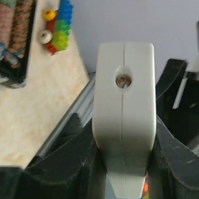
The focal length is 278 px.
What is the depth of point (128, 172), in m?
0.12
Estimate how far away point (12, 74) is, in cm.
47.2
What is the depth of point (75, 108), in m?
0.72
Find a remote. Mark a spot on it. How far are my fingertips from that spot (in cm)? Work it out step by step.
Where the fingertips would meet: pixel (126, 120), depth ≈ 14.9 cm
Remote: pixel (124, 104), depth ≈ 9.4 cm
Ahead = object depth − fingertip depth = 9.4 − 14.9 = -5.5 cm
Right of the fingertips ≈ -0.1 cm
Down from the fingertips ≈ -1.2 cm
Total distance = √(ahead² + right² + down²) = √((-5.5)² + (-0.1)² + (-1.2)²) = 5.6 cm
